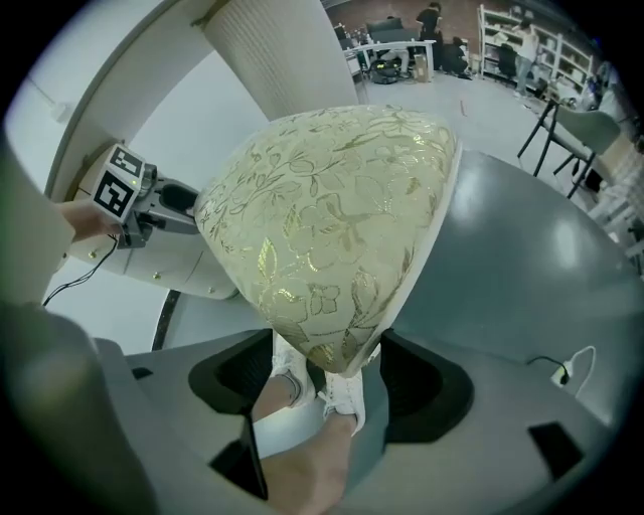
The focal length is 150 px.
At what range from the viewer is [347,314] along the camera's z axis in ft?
0.247

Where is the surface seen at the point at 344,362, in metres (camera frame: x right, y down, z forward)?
(0.012, 0.062, 0.076)

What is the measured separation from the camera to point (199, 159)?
2.487ft

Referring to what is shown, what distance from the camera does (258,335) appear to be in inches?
2.78

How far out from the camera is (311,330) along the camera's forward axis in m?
0.080

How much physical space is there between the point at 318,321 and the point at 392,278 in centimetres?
4.6

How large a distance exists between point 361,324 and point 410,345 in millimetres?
26

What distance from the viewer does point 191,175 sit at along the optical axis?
0.825 meters

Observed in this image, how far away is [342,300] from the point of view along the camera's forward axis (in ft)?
0.252

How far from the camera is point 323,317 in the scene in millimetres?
78

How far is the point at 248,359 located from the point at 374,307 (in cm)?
6.6

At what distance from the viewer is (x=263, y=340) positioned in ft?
0.228

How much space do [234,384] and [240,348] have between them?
0.053 feet

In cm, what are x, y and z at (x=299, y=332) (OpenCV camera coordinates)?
(-1.4, 4.5, 8.2)

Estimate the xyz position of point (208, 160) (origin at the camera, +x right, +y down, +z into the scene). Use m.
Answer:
(-0.788, -0.653, 0.790)

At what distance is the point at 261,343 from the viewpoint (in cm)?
6.8
